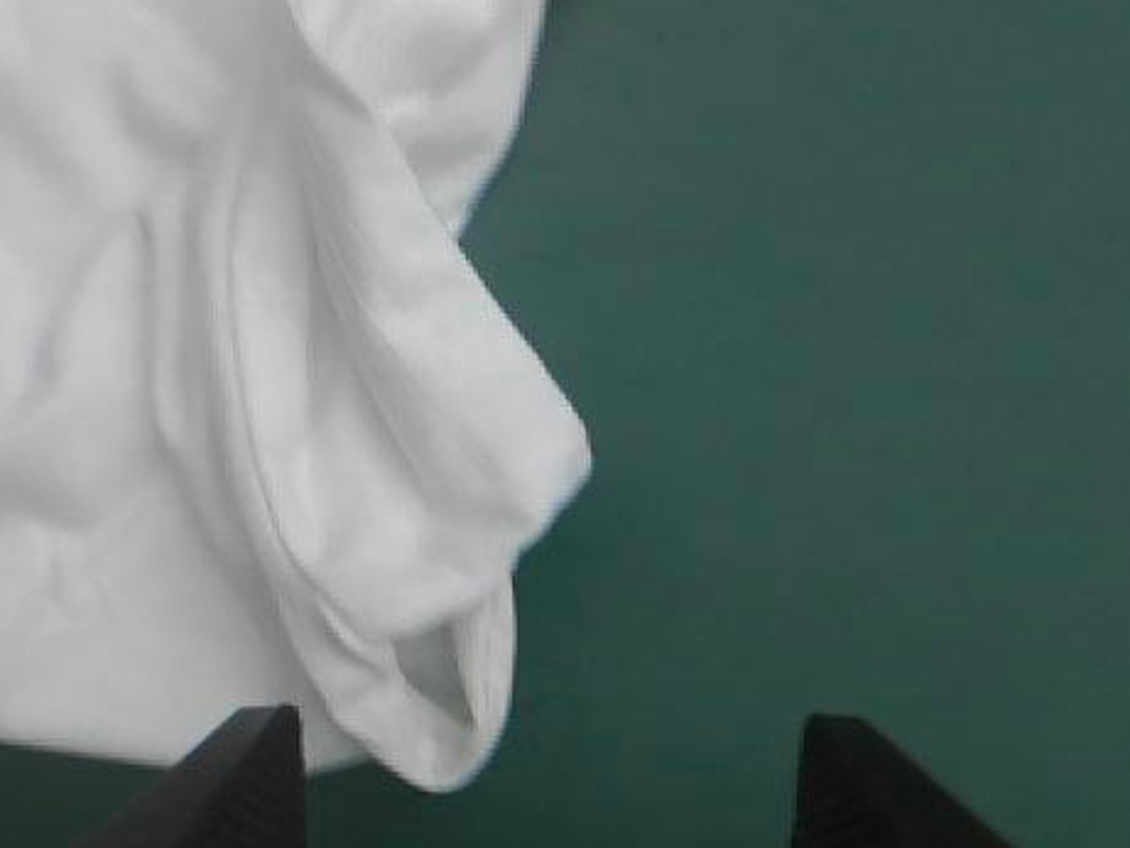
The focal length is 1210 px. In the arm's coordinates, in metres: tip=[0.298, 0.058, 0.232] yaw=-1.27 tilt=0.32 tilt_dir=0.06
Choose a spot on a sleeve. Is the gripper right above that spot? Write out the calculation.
Sleeve: pixel (420, 439)
Spot straight below the gripper: (486, 589)
Offset right in the image: about -0.016 m
Offset up in the image: about 0.033 m
Image right, in the arm's axes = (cos(yaw), sin(yaw)) = (cos(-1.27), sin(-1.27)) = (0.296, -0.955)
Image up, in the arm's axes = (-sin(yaw), cos(yaw)) = (0.955, 0.296)
Move = offset right * image right + offset up * image up = -0.016 * (0.296, -0.955) + 0.033 * (0.955, 0.296) = (0.027, 0.025) m
New position = tip + move = (0.298, 0.058) + (0.027, 0.025) = (0.325, 0.083) m
Distance to move = sqrt(0.027^2 + 0.025^2) = 0.037 m
Lined up (within 0.02 m)? 0.037 >= 0.02, so no
